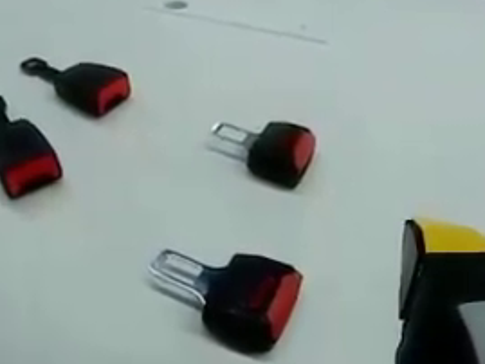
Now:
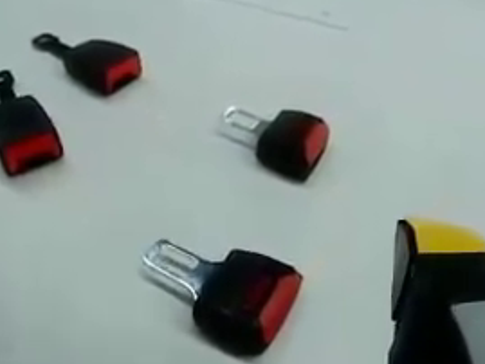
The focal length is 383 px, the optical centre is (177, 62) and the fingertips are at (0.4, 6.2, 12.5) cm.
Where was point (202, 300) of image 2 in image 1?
[209, 304]
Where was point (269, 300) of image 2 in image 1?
[274, 298]
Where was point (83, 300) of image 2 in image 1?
[94, 311]
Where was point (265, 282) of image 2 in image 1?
[269, 281]
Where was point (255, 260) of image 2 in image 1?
[257, 262]
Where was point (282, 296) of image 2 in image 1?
[285, 294]
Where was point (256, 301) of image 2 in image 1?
[262, 300]
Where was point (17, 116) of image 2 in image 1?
[14, 139]
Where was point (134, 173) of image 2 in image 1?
[131, 190]
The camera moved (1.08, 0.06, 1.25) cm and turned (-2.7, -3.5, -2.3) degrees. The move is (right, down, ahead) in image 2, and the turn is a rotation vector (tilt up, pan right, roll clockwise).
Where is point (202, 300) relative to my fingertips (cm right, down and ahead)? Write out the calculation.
Same point in image 1: (209, 304)
Lens distortion: significant, but it mostly cancels in the depth
Without the rotation = (209, 304) rotated by (2.7, 3.5, 2.3) degrees = (222, 282)
Parallax in x = 222 − 202 = 20 px
Pixels from centre = 222 − 177 = 45 px
Depth = (focal length × move right − pixels from centre × move ahead) / parallax = (383 × 1.08 − 45 × 1.25) / 20 = (413.64 − 56.25) / 20 = 357.39 / 20 = 17.9 cm
Right of the camera ≈ 1.3 cm
Down from the camera ≈ 13.0 cm
Offset = (right, down, depth) − fingertips = (1.3, 13.0, 17.9) − (0.4, 6.2, 12.5) = (0.9, 6.8, 5.4) cm
Would closing now pinch that exact spot? no
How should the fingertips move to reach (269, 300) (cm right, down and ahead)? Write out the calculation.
Same point in image 1: (274, 298)
Lens distortion: too large to triangulate
Depth ≈ 16.6 cm
Right of the camera ≈ 4.8 cm
Down from the camera ≈ 12.3 cm
Offset = (right, down, depth) − fingertips = (4.8, 12.3, 16.6) − (0.4, 6.2, 12.5) = (4.4, 6.1, 4.1) cm
Would closing now pinch that exact spot? no
